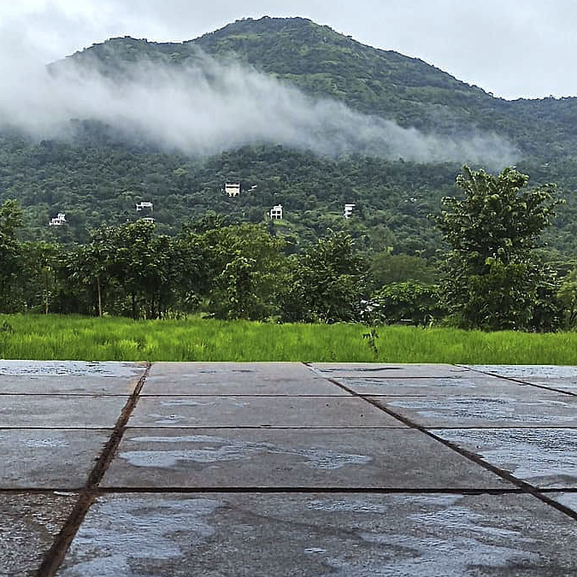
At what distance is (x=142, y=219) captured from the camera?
20.9 m

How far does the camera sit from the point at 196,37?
5700 cm

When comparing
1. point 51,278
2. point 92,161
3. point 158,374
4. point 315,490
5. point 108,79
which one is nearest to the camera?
point 315,490

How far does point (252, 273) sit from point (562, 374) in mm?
18890

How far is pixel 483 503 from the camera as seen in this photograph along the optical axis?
1147mm

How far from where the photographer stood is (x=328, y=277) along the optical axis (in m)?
25.2

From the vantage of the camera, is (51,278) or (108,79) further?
(108,79)

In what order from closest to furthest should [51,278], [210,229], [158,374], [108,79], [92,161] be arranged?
1. [158,374]
2. [51,278]
3. [210,229]
4. [92,161]
5. [108,79]

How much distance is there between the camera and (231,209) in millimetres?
32468

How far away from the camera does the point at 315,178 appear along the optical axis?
37.1 m

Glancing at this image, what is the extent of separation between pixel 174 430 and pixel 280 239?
28.2 m

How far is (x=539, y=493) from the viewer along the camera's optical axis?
1.21 meters

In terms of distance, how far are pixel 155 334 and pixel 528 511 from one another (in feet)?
29.2

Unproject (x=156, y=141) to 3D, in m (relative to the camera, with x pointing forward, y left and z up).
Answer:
(40.84, 7.67, 8.52)

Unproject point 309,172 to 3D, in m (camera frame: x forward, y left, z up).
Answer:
(37.93, -1.05, 6.14)

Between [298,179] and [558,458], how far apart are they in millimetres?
36298

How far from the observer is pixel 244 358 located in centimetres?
627

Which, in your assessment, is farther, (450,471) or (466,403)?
(466,403)

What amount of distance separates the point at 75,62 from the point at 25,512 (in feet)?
190

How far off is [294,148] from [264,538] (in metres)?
41.6

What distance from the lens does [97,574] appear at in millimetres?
792

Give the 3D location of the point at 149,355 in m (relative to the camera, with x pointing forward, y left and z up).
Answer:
(6.18, 1.21, -0.58)
